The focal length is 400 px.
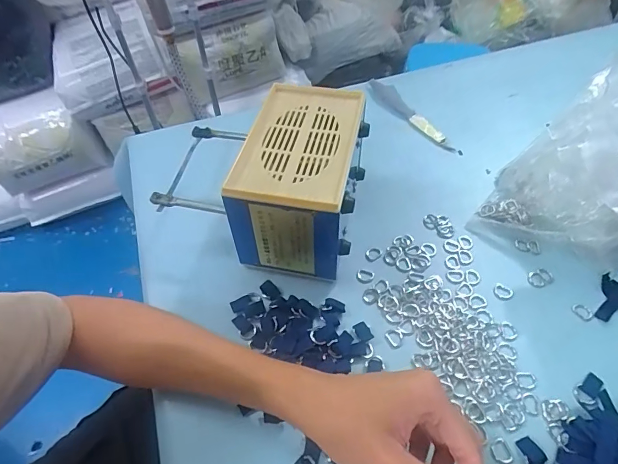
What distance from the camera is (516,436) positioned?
1.105ft

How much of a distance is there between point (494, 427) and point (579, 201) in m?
0.249

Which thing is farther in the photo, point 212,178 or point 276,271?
point 212,178

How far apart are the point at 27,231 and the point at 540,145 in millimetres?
1649

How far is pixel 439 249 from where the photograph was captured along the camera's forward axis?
46.0 cm

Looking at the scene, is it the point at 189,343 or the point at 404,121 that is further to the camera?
the point at 404,121

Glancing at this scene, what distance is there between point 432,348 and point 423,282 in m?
0.073

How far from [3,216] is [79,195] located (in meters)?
0.256

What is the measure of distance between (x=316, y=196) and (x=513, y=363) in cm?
24.3

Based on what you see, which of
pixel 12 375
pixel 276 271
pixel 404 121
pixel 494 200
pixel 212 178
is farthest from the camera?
pixel 404 121

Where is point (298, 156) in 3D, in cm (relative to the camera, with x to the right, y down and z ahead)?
(-1.0, -7.3, 38.9)

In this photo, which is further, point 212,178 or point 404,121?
point 404,121

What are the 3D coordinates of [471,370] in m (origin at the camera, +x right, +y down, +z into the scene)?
(0.151, 0.129, 0.372)

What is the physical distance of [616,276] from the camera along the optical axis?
41.9 centimetres

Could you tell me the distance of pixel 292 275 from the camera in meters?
0.442

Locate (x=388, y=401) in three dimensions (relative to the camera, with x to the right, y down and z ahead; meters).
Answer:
(0.054, 0.113, 0.267)

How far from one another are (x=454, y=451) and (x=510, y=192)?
0.322 metres

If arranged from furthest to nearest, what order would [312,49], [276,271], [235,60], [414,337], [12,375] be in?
[312,49], [235,60], [276,271], [414,337], [12,375]

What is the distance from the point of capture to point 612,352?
14.85 inches

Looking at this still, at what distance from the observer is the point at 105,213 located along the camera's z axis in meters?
1.506

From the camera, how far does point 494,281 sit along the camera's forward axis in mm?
433

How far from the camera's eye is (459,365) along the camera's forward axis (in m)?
0.374

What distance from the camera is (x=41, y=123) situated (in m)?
1.265
